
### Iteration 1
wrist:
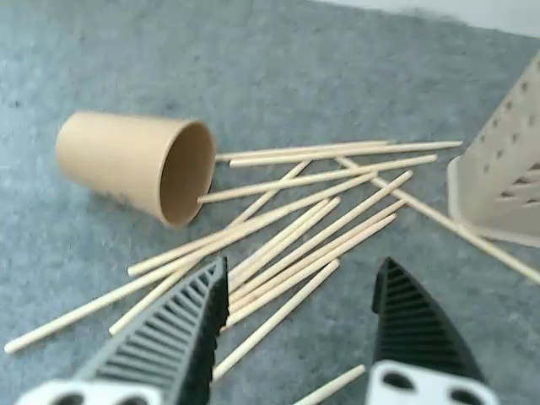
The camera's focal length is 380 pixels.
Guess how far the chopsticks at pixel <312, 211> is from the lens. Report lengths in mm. The depth is 251 millimeters.
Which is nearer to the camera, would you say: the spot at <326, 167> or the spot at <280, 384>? Should be the spot at <280, 384>.
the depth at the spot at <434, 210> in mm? Estimated at 254 millimeters.

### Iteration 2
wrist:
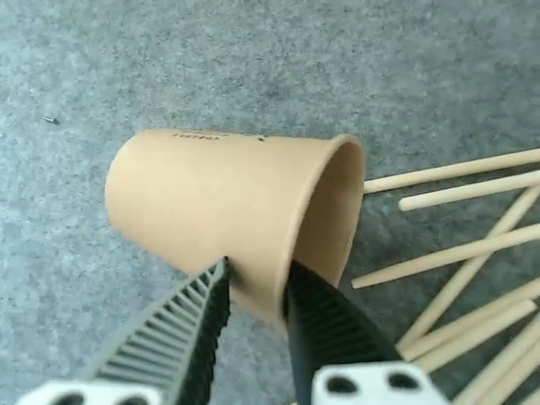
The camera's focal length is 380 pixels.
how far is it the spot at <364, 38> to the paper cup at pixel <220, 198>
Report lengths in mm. roughly 114 millimeters

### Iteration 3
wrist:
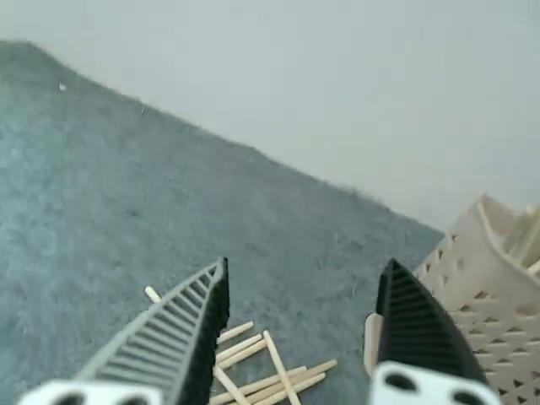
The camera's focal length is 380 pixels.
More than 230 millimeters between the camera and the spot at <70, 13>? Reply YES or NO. YES
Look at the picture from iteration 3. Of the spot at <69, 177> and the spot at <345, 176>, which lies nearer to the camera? The spot at <69, 177> is closest.
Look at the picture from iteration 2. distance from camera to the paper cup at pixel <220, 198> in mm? Close to 136 millimeters.

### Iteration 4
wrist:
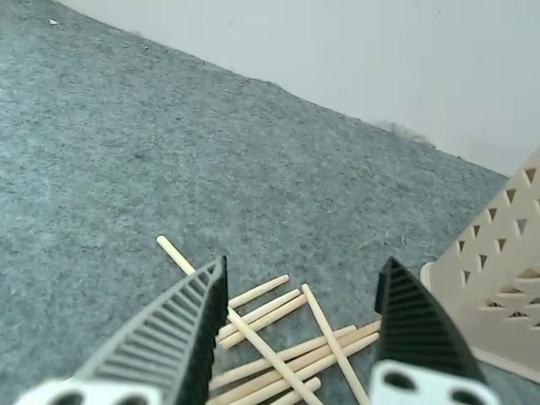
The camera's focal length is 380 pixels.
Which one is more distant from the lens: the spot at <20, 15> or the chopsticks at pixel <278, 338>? the spot at <20, 15>
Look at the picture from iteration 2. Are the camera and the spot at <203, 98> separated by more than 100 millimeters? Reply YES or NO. YES
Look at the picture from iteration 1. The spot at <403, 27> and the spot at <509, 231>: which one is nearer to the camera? The spot at <509, 231> is closer.

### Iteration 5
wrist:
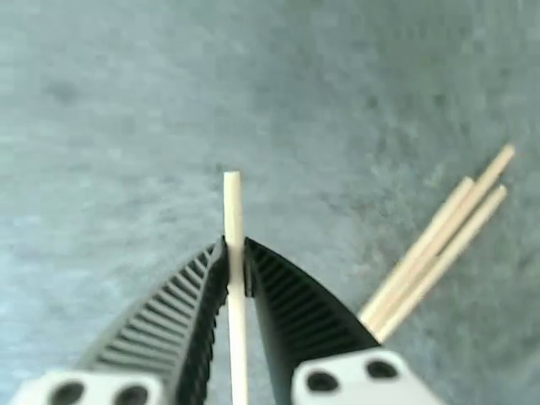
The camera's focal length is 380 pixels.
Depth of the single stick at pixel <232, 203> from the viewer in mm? Depth: 135 millimeters.
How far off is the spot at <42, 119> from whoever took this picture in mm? Approximately 202 millimeters.
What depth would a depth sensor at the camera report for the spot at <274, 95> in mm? The spot at <274, 95> sits about 188 millimeters away.
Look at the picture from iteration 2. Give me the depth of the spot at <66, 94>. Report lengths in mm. 216 millimeters.

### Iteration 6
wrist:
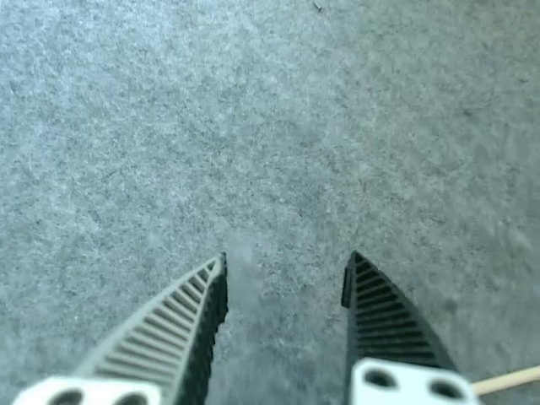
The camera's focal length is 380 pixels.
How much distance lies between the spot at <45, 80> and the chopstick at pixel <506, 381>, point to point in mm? Just about 267 millimeters.
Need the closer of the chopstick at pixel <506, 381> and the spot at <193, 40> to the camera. The chopstick at pixel <506, 381>.
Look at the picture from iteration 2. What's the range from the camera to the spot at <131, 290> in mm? Estimated at 184 millimeters.
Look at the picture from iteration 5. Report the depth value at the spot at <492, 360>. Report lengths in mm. Approximately 210 millimeters.
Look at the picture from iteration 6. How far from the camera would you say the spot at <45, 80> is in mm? That's 195 millimeters.
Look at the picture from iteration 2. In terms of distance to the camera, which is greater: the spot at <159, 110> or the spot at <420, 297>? Looks like the spot at <159, 110>.
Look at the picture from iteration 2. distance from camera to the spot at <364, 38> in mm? The depth is 187 millimeters.
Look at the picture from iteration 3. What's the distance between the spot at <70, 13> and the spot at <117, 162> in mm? ~315 millimeters
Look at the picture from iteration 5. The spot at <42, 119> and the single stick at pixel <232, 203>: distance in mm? My estimate is 134 millimeters.
